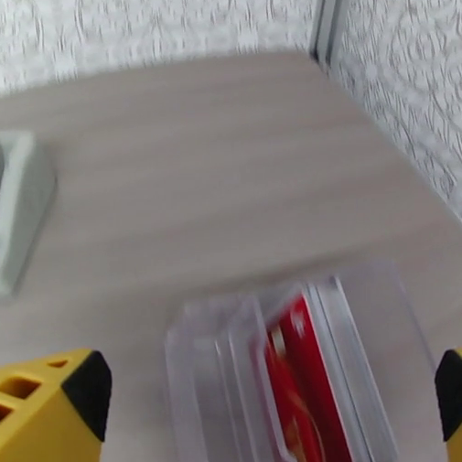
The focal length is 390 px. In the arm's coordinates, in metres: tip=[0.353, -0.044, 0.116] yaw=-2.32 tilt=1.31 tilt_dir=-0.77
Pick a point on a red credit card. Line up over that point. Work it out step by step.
Red credit card: at (304, 371)
Going straight down, the gripper lands at: (270, 441)
Gap right in the image: about 0.010 m
Gap up in the image: about 0.019 m
Image right, in the arm's axes = (cos(yaw), sin(yaw)) = (cos(-2.32), sin(-2.32)) = (-0.681, -0.732)
Image up, in the arm's axes = (-sin(yaw), cos(yaw)) = (0.732, -0.681)
Move = gap right * image right + gap up * image up = 0.010 * (-0.681, -0.732) + 0.019 * (0.732, -0.681) = (0.007, -0.020) m
Goal = tip + move = (0.353, -0.044) + (0.007, -0.020) = (0.360, -0.064) m
Distance to move = sqrt(0.007^2 + (-0.020)^2) = 0.021 m
Lined up to begin with (within 0.02 m)? 0.021 >= 0.02, so no
